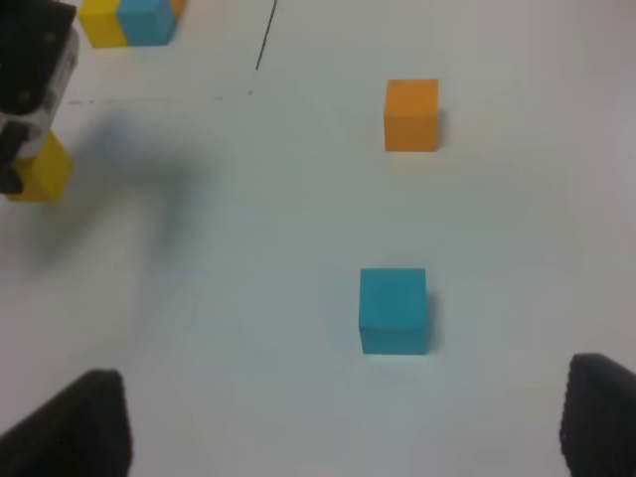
The sky-blue cube seen at <395, 311>: nearer than 370 millimeters to the end effector's fingertips? True or false?
true
Which way, and how far, should the hand shift sideways to be centered on the held yellow cube seen at <40, 172> (millimetres)? Number only. Use signs: + is right.
-177
Looking at the image, how far left or right of the fingertips is the orange cube seen at <412, 116> (millimetres)? Number only. Use signs: + is right.
78
Robot, how far forward along the gripper's axis is the held yellow cube seen at <40, 172> from your fingertips (millimetres)? Number only.
293
Report the distance the orange cube seen at <412, 116> lies ahead of the fingertips along the gripper's heading. Answer in millimetres. Number only.
356
